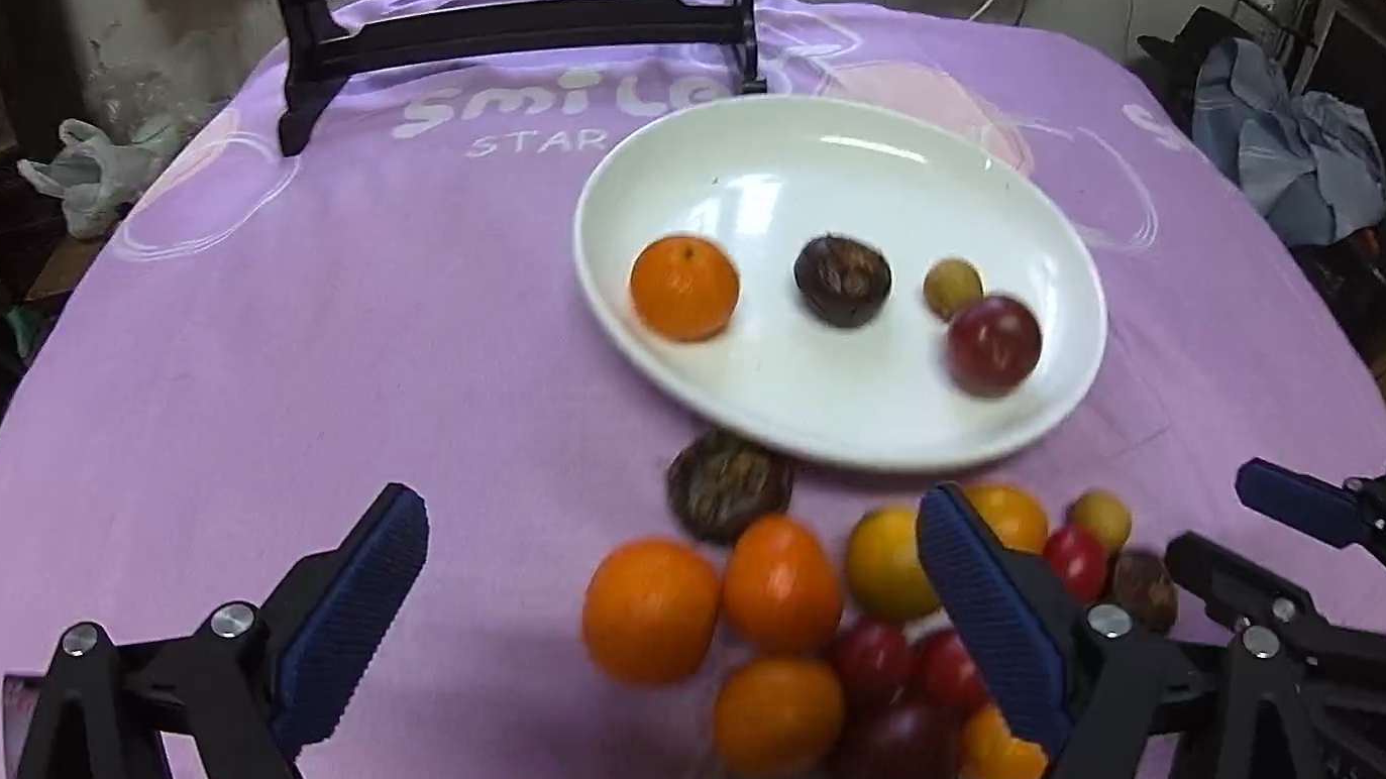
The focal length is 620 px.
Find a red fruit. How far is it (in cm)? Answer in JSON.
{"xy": [993, 346], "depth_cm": 21.8}
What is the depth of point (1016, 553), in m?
0.08
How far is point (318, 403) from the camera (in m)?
0.24
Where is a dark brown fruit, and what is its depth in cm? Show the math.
Location: (842, 281)
Endpoints: (796, 260), (883, 303)
Apparent span = √((883 − 796)² + (303 − 260)²) = 97 px
Physical span ≈ 4.2 cm
Depth = focal length × physical span ÷ apparent span = 620 × 4.2 ÷ 97 = 26.8 cm
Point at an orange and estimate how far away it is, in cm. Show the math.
Location: (685, 286)
Endpoints: (630, 269), (735, 307)
Apparent span = √((735 − 630)² + (307 − 269)²) = 112 px
Physical span ≈ 4.4 cm
Depth = focal length × physical span ÷ apparent span = 620 × 4.4 ÷ 112 = 24.4 cm
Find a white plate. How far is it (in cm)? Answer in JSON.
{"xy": [882, 183], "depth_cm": 33.9}
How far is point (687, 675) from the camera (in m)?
0.16
